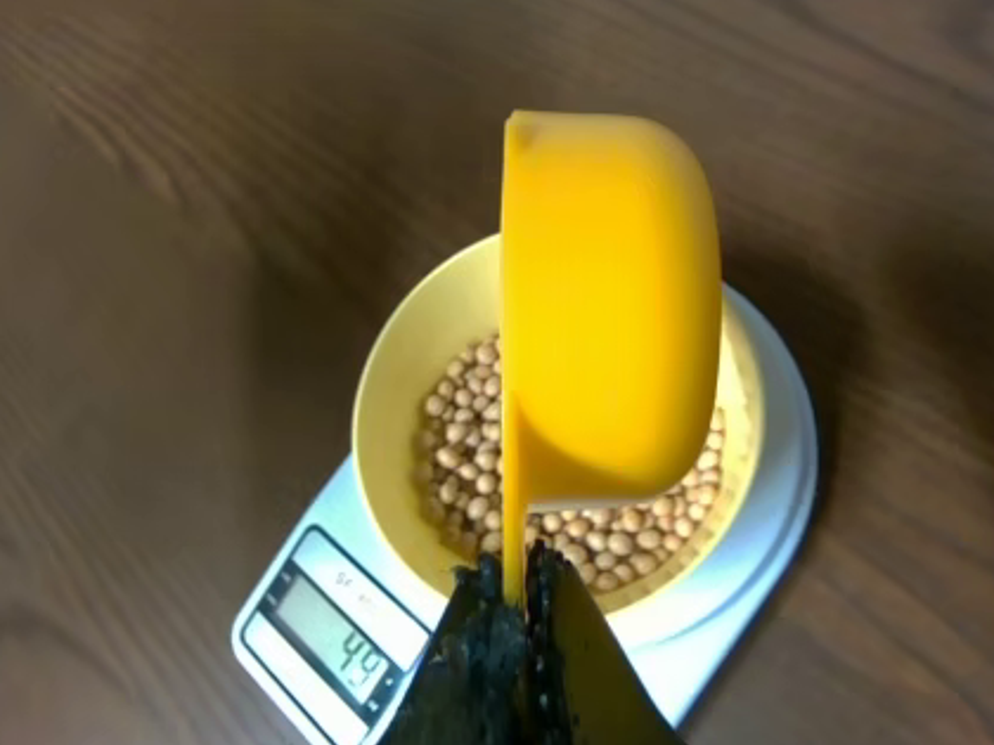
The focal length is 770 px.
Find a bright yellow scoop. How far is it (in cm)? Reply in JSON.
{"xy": [607, 216], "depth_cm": 9.8}
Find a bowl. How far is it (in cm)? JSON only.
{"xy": [443, 315], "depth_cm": 25.5}
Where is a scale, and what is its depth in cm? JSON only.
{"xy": [339, 618], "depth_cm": 28.6}
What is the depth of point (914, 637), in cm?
24.3
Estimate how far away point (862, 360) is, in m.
0.278
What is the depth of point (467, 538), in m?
0.240
